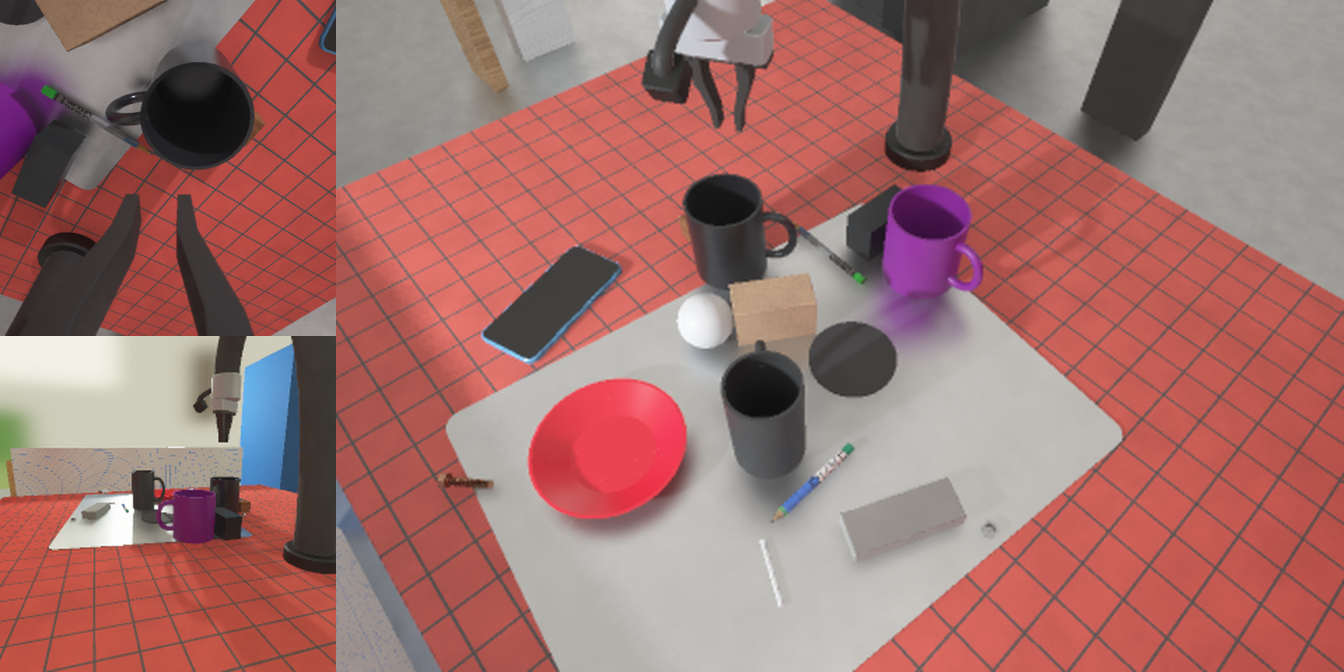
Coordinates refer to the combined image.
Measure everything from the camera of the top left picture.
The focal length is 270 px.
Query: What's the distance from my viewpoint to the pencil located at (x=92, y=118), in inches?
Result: 11.5 inches.
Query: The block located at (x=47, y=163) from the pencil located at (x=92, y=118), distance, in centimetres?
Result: 6.4 centimetres.
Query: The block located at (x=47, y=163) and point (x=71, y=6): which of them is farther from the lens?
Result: The block located at (x=47, y=163).
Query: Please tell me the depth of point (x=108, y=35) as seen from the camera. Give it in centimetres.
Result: 25.7 centimetres.
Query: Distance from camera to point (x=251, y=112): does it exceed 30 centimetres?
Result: No.
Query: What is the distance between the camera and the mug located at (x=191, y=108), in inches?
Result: 11.2 inches.
